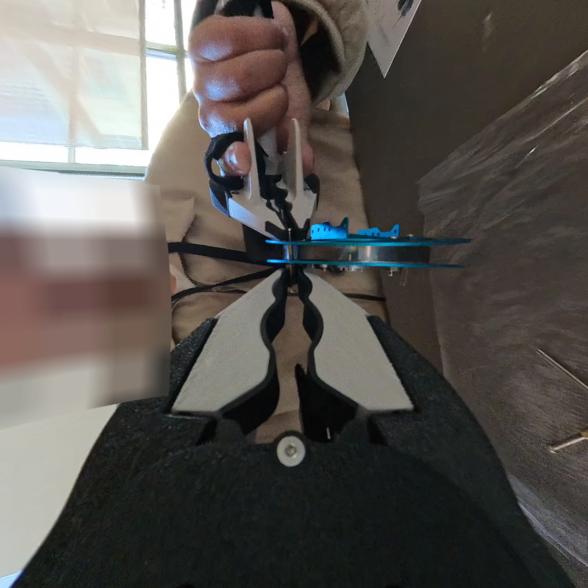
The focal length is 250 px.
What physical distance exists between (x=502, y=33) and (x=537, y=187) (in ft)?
0.39

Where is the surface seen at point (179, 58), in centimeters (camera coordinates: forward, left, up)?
(213.7, 99.1, 204.1)

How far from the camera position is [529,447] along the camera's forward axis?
18.4 centimetres

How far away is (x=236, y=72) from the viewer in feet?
0.50

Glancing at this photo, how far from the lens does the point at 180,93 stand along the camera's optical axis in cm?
211.4

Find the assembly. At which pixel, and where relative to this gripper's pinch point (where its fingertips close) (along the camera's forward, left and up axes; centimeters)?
(366,253), offset (-3.8, -3.4, 0.4)

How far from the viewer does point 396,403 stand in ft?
0.21

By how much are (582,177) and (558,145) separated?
1.03 inches

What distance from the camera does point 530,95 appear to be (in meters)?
0.17

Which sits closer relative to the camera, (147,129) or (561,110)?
(561,110)

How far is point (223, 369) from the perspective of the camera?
0.243ft

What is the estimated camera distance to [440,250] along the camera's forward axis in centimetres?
24.7

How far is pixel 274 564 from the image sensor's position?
0.04 meters

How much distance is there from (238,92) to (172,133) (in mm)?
266

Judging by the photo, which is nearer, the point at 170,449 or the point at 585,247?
the point at 170,449

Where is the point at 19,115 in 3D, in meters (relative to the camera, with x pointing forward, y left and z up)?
(1.706, 1.896, 1.236)

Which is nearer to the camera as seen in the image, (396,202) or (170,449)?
(170,449)

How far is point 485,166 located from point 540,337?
13.7cm
